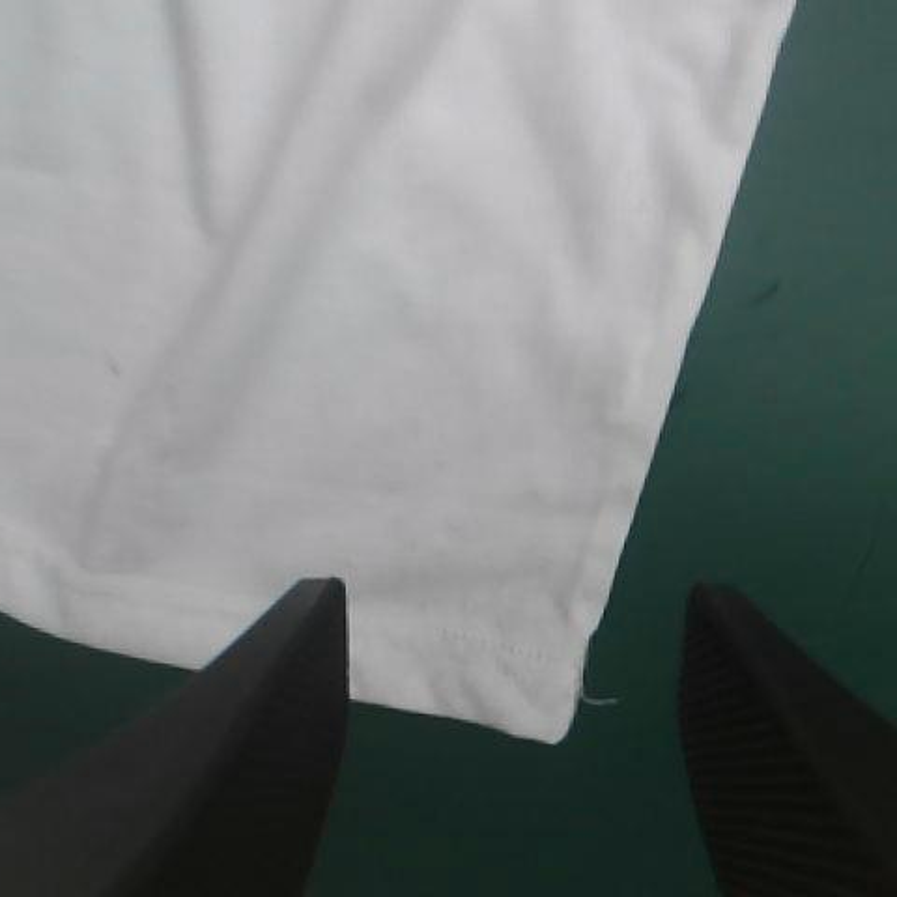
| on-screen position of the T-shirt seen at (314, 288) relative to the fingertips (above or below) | above |
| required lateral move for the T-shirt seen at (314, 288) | left |
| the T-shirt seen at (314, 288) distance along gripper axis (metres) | 0.106 |
